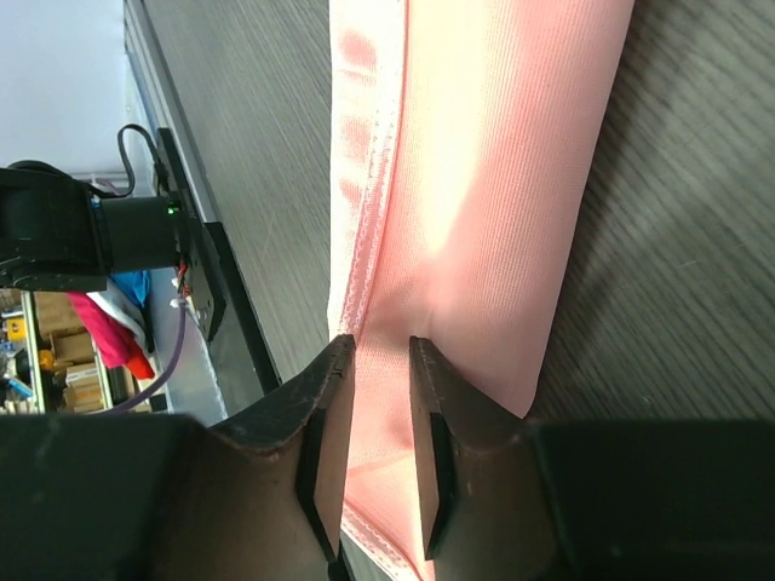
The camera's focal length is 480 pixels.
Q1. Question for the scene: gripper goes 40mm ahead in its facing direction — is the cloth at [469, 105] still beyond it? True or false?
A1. False.

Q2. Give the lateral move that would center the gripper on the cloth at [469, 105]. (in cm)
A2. About 2.1cm right.

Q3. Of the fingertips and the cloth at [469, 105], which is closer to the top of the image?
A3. The cloth at [469, 105] is nearer the top of the image than the fingertips.

